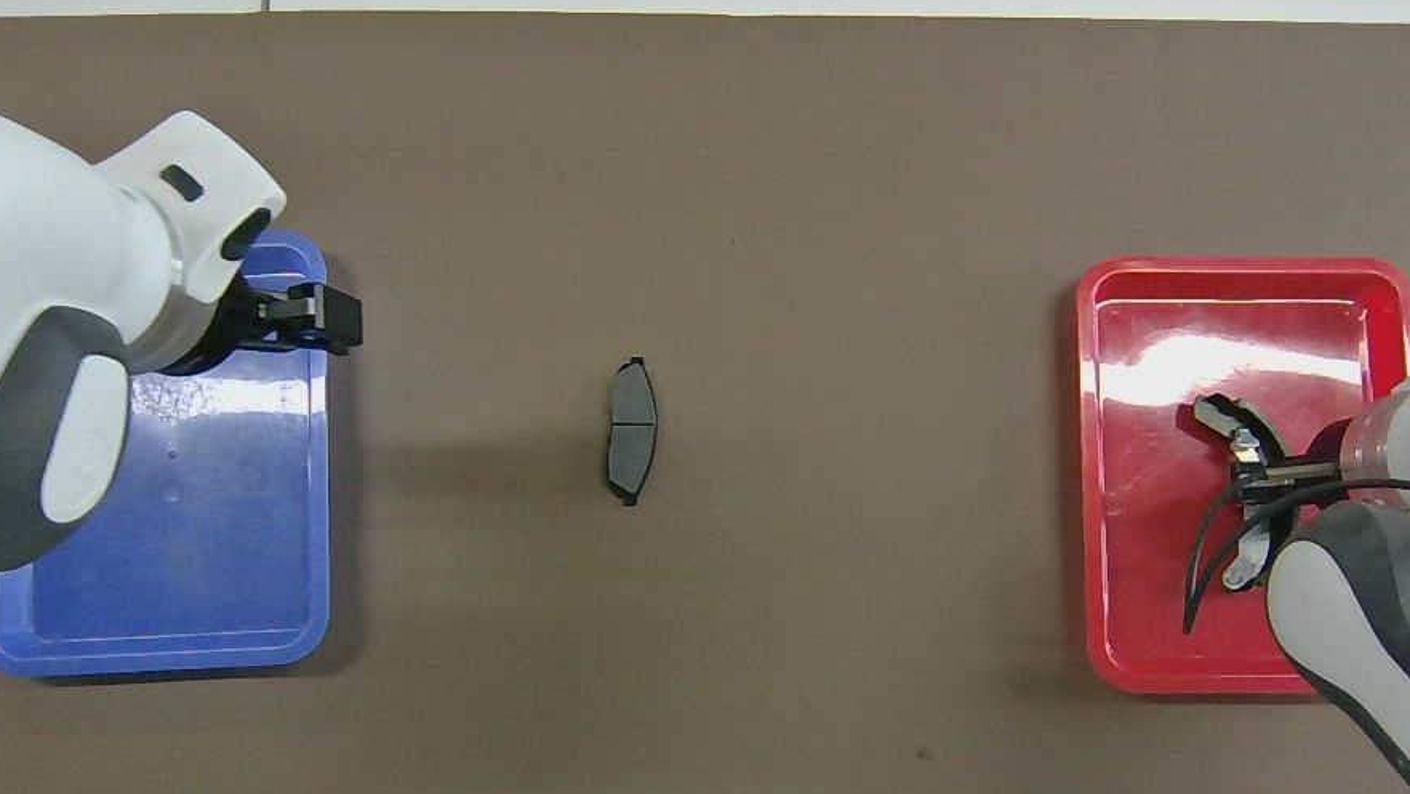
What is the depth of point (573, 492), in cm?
85.7
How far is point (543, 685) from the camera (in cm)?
84.1
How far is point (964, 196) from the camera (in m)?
0.886
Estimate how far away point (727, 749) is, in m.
0.836
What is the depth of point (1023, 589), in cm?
84.9
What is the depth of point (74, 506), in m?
0.446
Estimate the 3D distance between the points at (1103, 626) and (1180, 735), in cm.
10.7
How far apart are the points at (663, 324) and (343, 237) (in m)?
0.268
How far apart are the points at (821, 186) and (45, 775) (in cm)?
75.6
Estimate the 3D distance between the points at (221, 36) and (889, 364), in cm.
60.9
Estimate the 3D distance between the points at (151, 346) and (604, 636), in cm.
41.9
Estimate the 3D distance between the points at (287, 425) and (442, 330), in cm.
14.0
